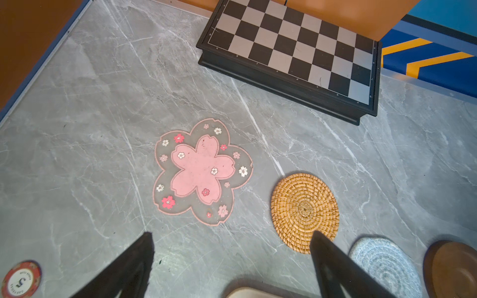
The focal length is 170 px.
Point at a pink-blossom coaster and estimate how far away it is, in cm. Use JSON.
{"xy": [206, 167], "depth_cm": 26.1}
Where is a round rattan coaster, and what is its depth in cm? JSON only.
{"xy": [305, 211], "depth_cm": 25.3}
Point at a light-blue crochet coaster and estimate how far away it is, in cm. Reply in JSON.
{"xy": [376, 255], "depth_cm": 24.7}
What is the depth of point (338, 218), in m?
0.260
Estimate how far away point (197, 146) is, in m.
0.269
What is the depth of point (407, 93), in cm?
34.1
